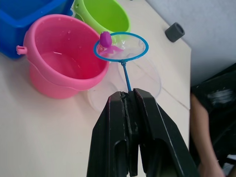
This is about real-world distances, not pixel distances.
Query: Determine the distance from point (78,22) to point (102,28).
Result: approx 4.7 cm
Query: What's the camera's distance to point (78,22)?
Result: About 21.7 cm from the camera.
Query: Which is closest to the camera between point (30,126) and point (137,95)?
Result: Point (137,95), I think.
